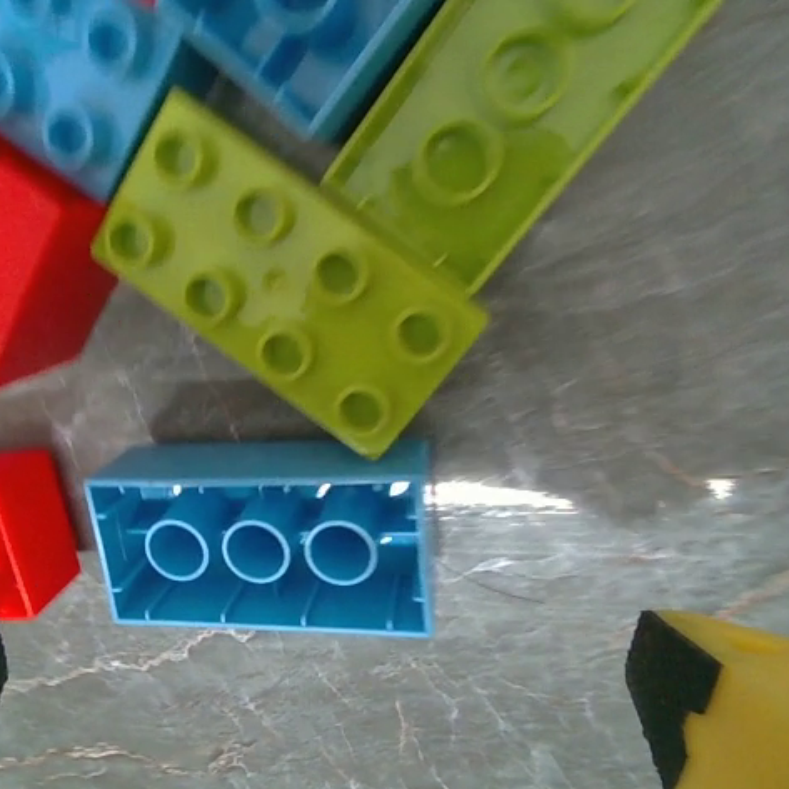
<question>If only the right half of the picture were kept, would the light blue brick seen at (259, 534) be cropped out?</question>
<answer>yes</answer>
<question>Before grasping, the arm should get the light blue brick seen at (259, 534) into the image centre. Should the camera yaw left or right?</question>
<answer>left</answer>
